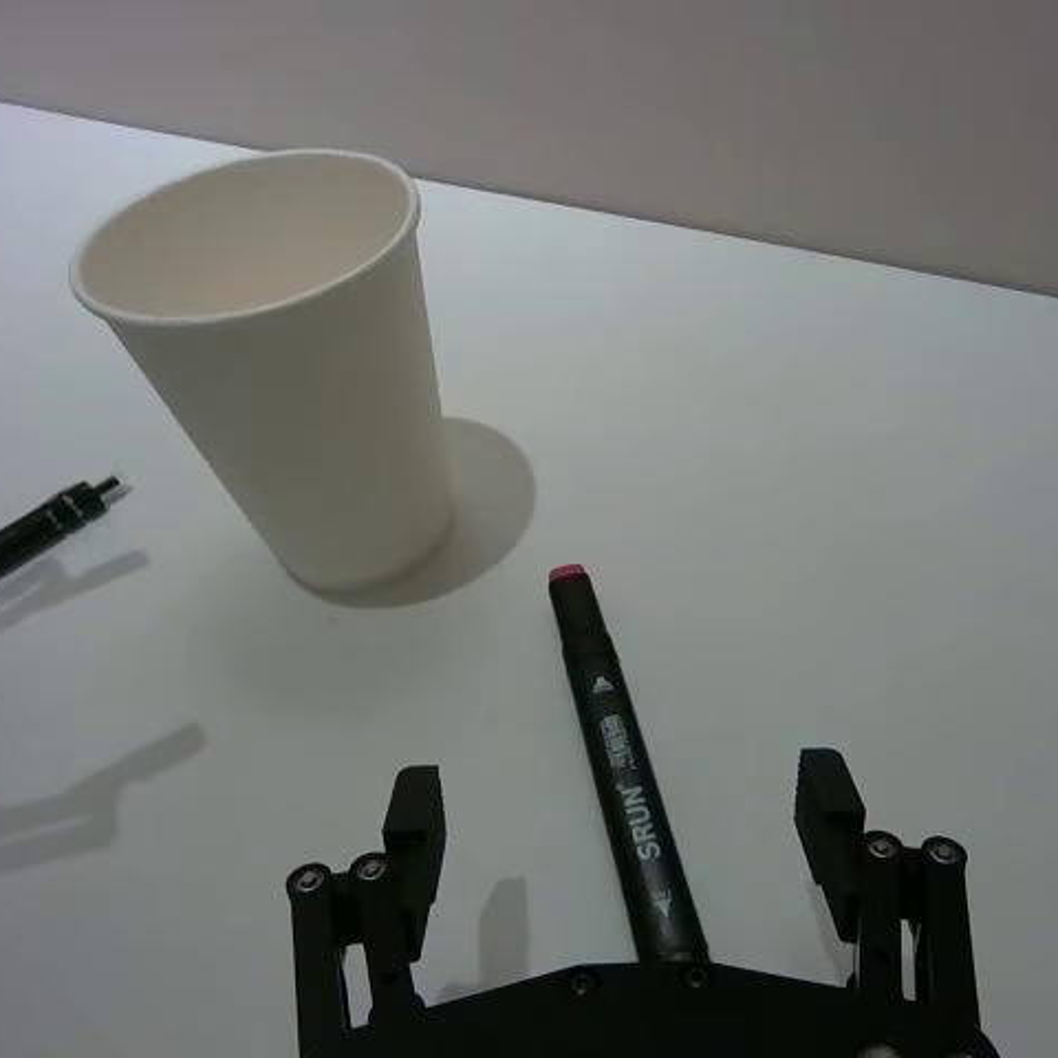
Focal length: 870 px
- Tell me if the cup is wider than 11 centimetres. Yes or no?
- no
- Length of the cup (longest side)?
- The span of the cup along its longest direction is 12.6 centimetres.
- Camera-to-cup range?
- The range from the camera to the cup is 22.0 centimetres.
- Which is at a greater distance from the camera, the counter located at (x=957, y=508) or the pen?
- As for the counter and the pen, the farther away is the counter.
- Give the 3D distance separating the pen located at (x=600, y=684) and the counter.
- The actual distance between the pen and the counter is close to 14.7 centimetres.
